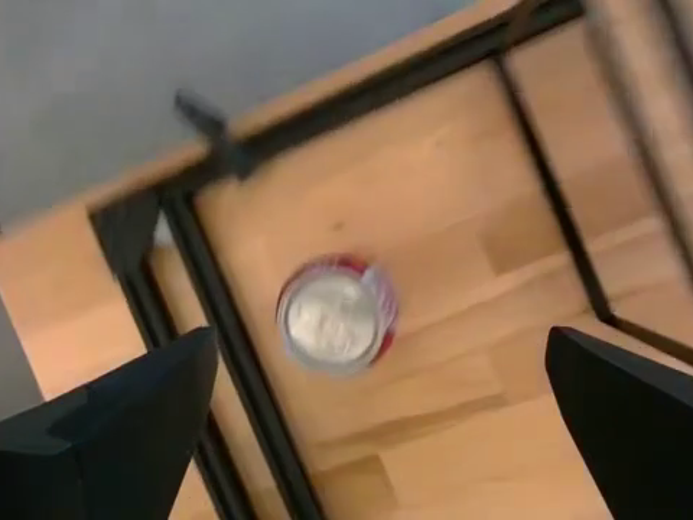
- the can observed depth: 229 mm.
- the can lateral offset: Left: 9 mm.
